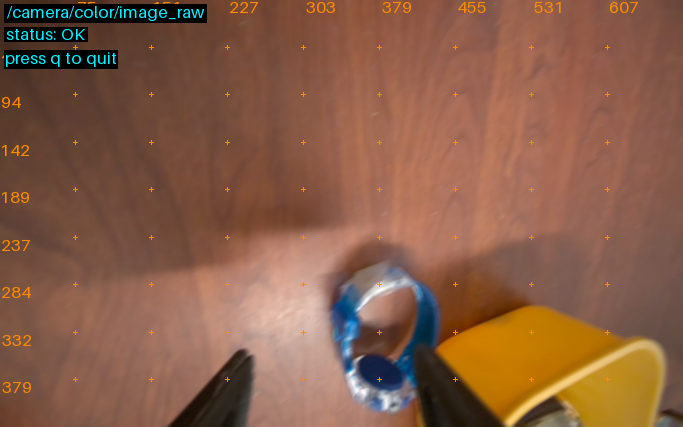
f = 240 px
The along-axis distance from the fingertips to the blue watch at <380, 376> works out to 1 inch.
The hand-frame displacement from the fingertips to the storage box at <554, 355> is 5 inches to the right, 2 inches down and 1 inch forward.
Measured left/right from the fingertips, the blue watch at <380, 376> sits 1 inch to the right.
